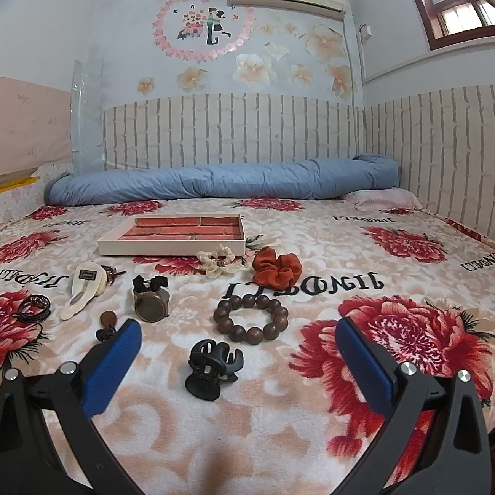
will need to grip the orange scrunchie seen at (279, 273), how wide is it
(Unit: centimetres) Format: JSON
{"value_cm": 8.1}
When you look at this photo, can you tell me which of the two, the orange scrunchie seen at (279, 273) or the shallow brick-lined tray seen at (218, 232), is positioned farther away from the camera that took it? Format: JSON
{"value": "shallow brick-lined tray"}
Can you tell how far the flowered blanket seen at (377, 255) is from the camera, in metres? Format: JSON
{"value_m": 0.472}
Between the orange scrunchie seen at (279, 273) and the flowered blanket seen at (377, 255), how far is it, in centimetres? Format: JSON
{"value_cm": 28.1}
